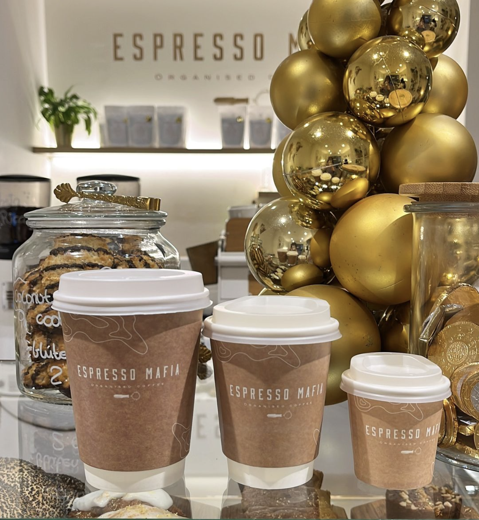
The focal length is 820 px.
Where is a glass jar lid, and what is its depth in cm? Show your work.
Pixel: (96, 209)
Opposite edges: (25, 213), (166, 213)
Span in the image = 166 - 25 = 141 px
True span ≈ 12.5 cm
Depth = focal length × true span / span in the image = 820 × 12.5 / 141 = 72.7 cm
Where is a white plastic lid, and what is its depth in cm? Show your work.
Pixel: (130, 292)
Opposite edges: (53, 293), (207, 290)
Span in the image = √((207 - 53)² + (293 - 290)²) = 154 px
True span ≈ 10.5 cm
Depth = focal length × true span / span in the image = 820 × 10.5 / 154 = 55.9 cm
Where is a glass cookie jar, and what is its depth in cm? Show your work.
Pixel: (69, 252)
Opposite edges: (19, 388), (116, 188)
Span in the image = √((116 - 19)² + (388 - 188)²) = 222 px
True span ≈ 19.4 cm
Depth = focal length × true span / span in the image = 820 × 19.4 / 222 = 71.7 cm
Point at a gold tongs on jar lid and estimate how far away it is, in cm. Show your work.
Pixel: (104, 195)
Opposite edges: (55, 188), (159, 204)
Span in the image = √((159 - 55)² + (204 - 188)²) = 105 px
True span ≈ 9.9 cm
Depth = focal length × true span / span in the image = 820 × 9.9 / 105 = 77.3 cm
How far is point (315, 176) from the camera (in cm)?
71.5
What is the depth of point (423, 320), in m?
0.66
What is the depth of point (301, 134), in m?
0.72
